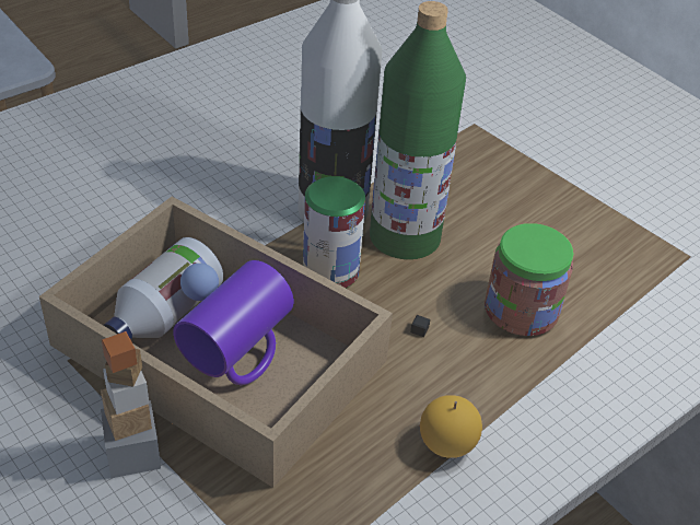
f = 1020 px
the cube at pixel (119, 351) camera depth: 88.0 cm
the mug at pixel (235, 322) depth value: 100.2 cm
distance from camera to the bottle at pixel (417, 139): 109.0 cm
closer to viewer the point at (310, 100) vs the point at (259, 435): the point at (259, 435)
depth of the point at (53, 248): 119.5 cm
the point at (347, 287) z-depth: 116.8 cm
